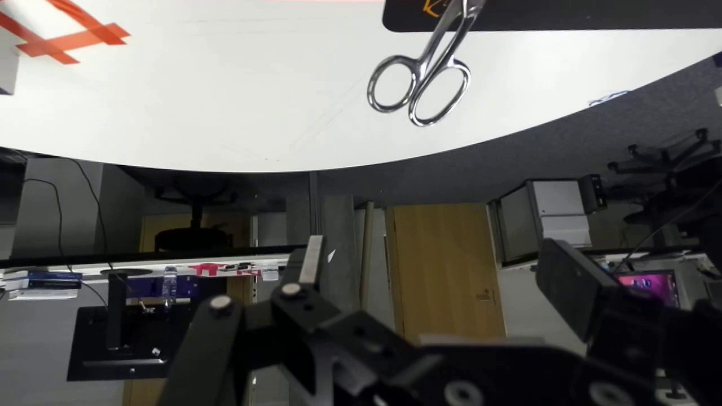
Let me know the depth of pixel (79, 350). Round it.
79 inches.
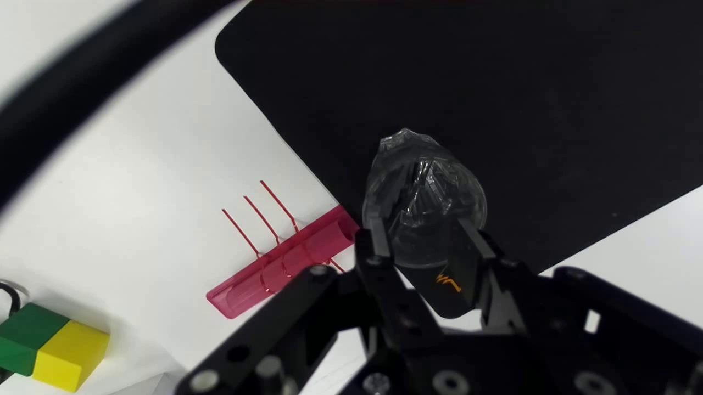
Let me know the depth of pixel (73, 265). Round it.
16 inches.
